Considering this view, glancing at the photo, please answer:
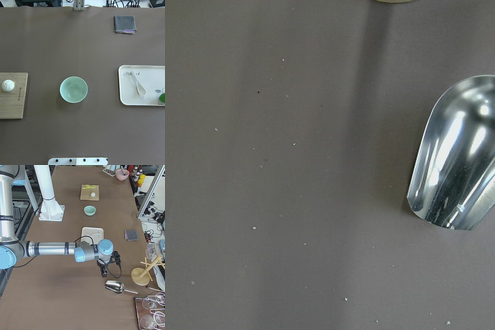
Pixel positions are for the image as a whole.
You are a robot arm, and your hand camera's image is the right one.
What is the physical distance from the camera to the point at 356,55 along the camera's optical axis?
0.33 meters

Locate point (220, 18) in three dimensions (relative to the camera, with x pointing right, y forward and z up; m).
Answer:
(-0.119, 0.353, 0.160)

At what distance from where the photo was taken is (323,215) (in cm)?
32.6

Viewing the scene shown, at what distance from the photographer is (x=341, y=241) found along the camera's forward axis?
32.3 centimetres

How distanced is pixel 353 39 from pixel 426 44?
0.08 metres

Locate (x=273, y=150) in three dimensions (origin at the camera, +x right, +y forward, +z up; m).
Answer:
(-0.059, 0.337, 0.016)

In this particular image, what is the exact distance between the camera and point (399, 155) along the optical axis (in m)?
0.32

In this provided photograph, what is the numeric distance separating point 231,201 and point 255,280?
0.09 m

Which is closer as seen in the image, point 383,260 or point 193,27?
point 383,260

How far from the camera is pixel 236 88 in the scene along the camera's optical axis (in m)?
0.35

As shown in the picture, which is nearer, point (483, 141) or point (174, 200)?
point (483, 141)

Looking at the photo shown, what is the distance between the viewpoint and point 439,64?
1.063ft

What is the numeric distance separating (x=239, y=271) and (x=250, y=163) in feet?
0.37

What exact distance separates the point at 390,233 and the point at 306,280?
97mm

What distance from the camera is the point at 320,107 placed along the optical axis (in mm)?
334

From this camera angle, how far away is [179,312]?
33.5 centimetres

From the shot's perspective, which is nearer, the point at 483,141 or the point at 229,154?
the point at 483,141

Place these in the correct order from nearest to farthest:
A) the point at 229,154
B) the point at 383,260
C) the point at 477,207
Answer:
the point at 477,207
the point at 383,260
the point at 229,154

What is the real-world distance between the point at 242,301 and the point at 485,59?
1.153 feet

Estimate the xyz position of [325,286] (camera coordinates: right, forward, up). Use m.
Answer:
(-0.004, 0.321, -0.122)

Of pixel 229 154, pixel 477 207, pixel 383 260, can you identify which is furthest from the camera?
pixel 229 154

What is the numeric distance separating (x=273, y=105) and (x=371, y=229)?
0.541ft

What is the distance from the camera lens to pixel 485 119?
0.938 feet
